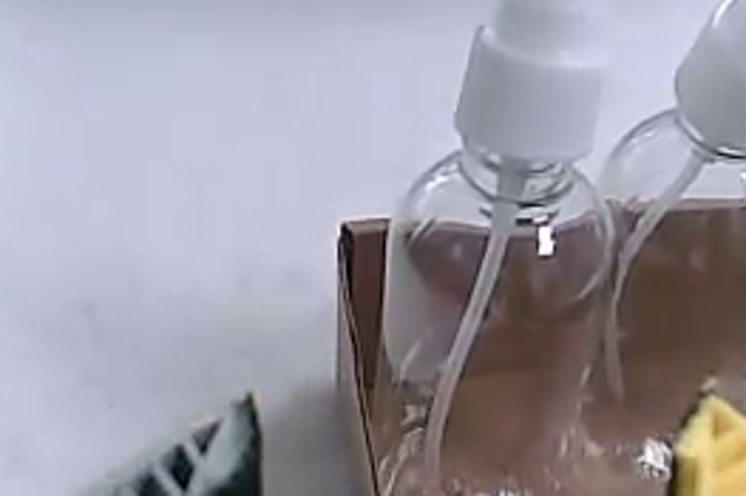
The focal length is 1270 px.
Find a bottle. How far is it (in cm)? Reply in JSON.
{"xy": [503, 230], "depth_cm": 22.1}
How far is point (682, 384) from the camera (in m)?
0.28
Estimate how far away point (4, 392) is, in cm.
32.3
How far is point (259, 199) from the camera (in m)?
0.38
